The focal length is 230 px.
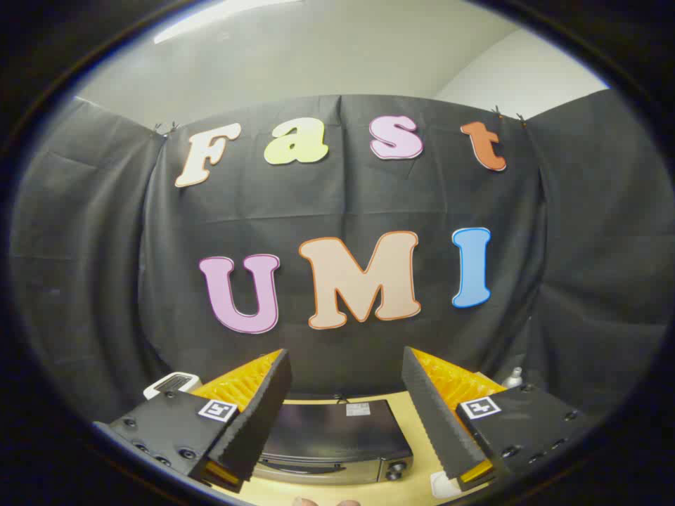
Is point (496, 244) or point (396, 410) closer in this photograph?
point (396, 410)

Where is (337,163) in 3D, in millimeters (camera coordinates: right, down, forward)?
(-3, -345, 721)

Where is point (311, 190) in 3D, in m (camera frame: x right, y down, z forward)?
(-0.086, -0.229, 0.714)

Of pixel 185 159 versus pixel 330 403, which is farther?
pixel 185 159

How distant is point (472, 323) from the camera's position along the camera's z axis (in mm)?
677

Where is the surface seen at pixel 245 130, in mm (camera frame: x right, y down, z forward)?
(-378, -570, 753)

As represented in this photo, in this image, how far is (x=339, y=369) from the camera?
66.3 centimetres

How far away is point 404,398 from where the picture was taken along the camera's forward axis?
0.619 meters

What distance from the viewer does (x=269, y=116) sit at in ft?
2.488

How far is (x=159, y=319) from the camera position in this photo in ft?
2.219

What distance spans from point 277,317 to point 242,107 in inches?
39.87

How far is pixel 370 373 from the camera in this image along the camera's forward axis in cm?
66.2

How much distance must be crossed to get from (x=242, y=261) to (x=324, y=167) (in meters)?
0.440

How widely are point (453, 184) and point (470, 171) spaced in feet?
0.398

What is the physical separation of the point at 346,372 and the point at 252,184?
791 millimetres

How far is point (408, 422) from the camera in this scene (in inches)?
18.76

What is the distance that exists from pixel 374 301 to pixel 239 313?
0.435m

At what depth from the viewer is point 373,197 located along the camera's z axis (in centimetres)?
70.7

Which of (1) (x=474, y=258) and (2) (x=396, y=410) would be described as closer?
(2) (x=396, y=410)

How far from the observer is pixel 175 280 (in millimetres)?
693

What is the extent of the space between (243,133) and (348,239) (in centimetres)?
65.8
